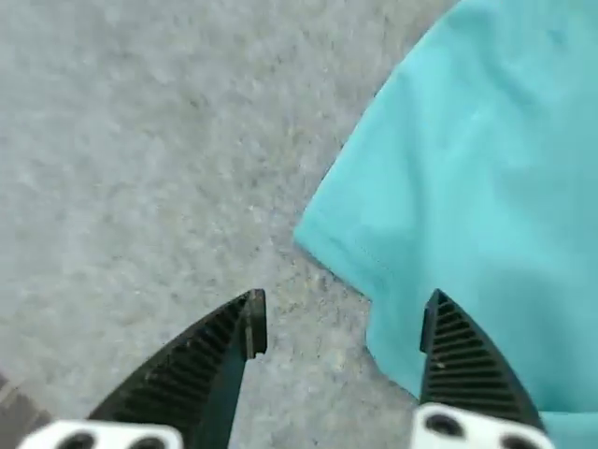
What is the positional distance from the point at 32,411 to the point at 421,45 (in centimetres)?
27.6

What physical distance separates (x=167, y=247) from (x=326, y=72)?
0.12m

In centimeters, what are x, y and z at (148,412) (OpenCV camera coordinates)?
(-2.7, 3.6, 8.1)

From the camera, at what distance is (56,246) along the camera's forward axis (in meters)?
0.22

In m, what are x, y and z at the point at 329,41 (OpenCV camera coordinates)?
(0.020, -0.086, 0.204)

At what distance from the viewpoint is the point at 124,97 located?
0.705 feet

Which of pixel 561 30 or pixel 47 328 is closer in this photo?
pixel 561 30

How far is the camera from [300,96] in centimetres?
20.6

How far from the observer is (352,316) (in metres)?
0.21

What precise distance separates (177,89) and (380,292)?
142 mm

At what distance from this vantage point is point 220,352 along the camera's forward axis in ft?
0.33

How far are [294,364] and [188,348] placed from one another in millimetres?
125

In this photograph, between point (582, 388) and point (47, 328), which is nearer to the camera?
point (582, 388)

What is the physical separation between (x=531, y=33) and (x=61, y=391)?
0.29 meters

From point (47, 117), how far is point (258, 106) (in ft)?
0.36

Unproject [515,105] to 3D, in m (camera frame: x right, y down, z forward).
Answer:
(0.104, -0.053, 0.197)

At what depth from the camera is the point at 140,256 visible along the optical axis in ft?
0.72

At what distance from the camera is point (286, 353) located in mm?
214

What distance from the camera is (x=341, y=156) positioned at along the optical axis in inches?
8.09

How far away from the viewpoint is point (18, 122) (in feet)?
0.73
